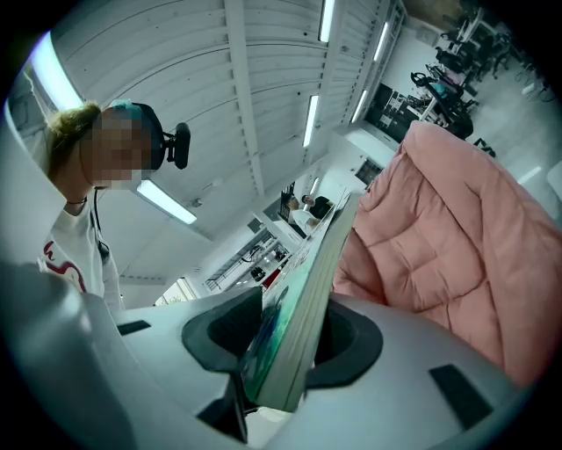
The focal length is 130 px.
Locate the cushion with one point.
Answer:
(448, 246)

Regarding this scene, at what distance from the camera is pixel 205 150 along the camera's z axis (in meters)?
2.258

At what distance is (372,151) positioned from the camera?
3632 millimetres

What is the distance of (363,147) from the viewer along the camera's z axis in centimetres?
368.5
